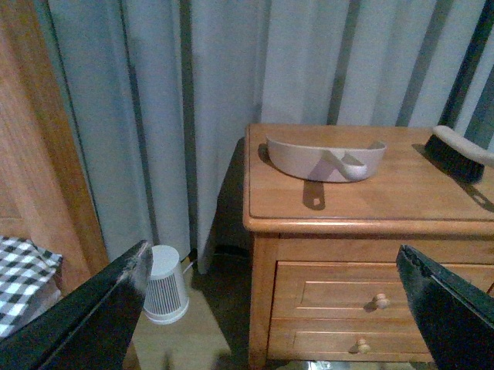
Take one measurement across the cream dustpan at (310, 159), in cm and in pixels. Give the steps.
Actual span ≈ 19.4 cm
Edge pixels: (270, 158), (379, 163)
Apparent span = sqrt((379 - 270)^2 + (163 - 158)^2) = 109 px
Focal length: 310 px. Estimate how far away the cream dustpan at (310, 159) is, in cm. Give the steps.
Distance from the camera = focal length * actual span / apparent span = 310 * 19.4 / 109 = 55.2 cm
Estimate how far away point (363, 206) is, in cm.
49.6
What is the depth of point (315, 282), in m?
0.517
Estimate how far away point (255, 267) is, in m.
0.506
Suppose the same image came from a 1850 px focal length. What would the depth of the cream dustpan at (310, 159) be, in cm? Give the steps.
Distance from the camera = focal length * actual span / apparent span = 1850 * 19.4 / 109 = 329.3 cm
